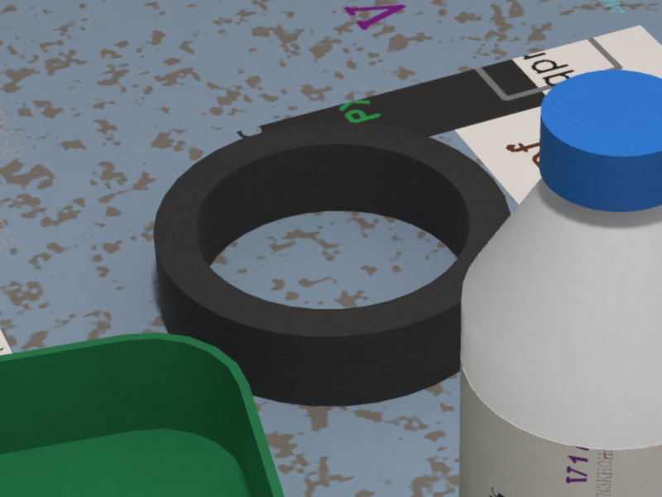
What depth does the camera see the point at (368, 402) at?
(A) 118.2 centimeters
(B) 29.9 centimeters
(C) 59.5 centimeters
=> (C)
What depth does the camera see the point at (476, 339) at?
(A) 20.1 centimeters
(B) 45.4 centimeters
(C) 30.2 centimeters
(D) 68.1 centimeters
=> (B)
What depth does the camera see the point at (520, 11) at?
(A) 75.1 centimeters
(B) 109.3 centimeters
(C) 159.3 centimeters
(D) 51.5 centimeters
=> (A)
What depth does the camera see the point at (525, 36) at?
(A) 37.3 centimeters
(B) 52.4 centimeters
(C) 26.5 centimeters
(D) 73.8 centimeters
=> (D)
What depth does the camera see the point at (501, 213) at?
(A) 293.6 centimeters
(B) 135.0 centimeters
(C) 28.5 centimeters
(D) 62.0 centimeters
=> (D)
What depth does the camera see the point at (187, 255) at?
(A) 27.8 centimeters
(B) 60.9 centimeters
(C) 12.6 centimeters
=> (B)
